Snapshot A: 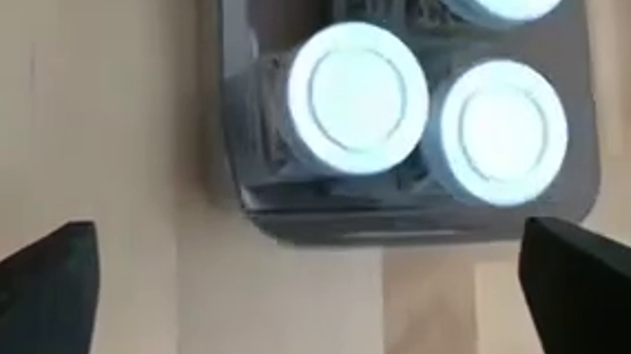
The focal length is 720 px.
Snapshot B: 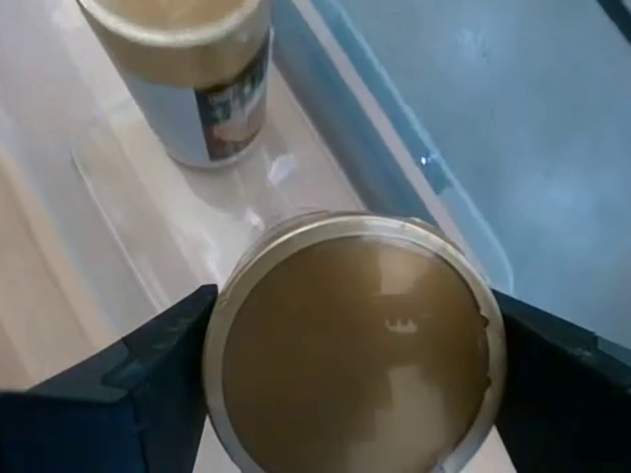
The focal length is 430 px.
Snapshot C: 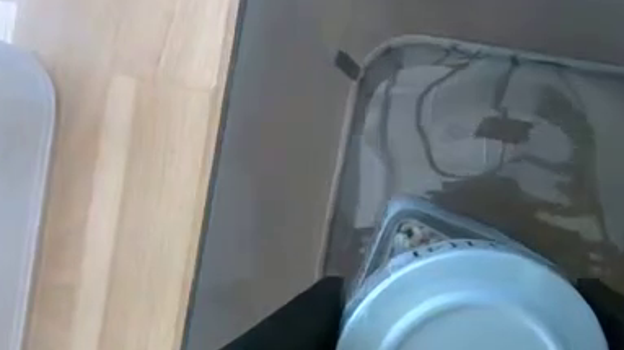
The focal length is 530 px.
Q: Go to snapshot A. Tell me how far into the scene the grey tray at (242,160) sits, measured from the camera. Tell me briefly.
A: It's about 24.1 cm away.
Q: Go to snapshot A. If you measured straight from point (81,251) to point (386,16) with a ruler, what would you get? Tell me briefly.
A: About 20.2 cm.
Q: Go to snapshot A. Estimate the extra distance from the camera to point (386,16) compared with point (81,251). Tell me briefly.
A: The gap is 18.1 cm.
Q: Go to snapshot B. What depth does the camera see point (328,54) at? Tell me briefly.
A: Its depth is about 24.5 cm.
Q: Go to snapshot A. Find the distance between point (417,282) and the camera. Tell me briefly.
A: Roughly 34.2 cm.
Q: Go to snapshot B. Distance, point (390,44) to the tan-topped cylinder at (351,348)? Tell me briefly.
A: 22.4 cm or so.
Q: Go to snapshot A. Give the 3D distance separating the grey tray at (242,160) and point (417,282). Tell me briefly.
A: Roughly 13.5 cm in a straight line.
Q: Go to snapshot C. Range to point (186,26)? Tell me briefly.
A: Somewhere near 21.1 cm.
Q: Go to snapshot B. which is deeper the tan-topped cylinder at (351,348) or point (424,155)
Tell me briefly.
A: Point (424,155) is farther.
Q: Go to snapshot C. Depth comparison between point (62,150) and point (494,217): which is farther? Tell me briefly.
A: Point (62,150) is the more distant one.
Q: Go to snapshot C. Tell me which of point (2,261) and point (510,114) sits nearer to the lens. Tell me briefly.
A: Looks like point (510,114).
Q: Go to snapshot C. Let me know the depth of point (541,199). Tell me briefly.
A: Roughly 16.9 cm.
